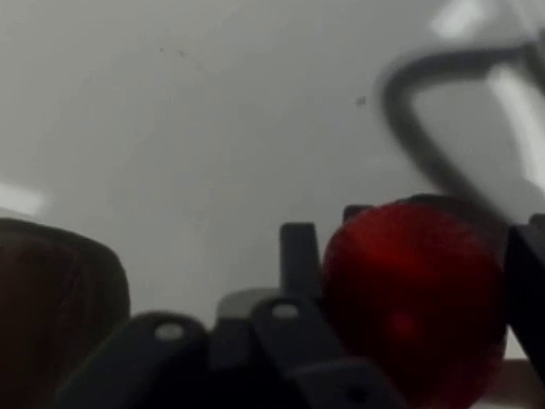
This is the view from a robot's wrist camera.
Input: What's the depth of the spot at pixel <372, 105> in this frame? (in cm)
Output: 18.0 cm
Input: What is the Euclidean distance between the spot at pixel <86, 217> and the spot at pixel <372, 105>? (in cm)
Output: 8.5 cm
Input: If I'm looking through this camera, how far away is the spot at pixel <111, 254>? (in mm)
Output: 214 mm
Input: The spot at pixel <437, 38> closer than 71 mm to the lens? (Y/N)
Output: N
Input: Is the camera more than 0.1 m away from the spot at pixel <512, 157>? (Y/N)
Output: Y
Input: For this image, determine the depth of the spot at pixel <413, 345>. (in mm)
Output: 150 mm
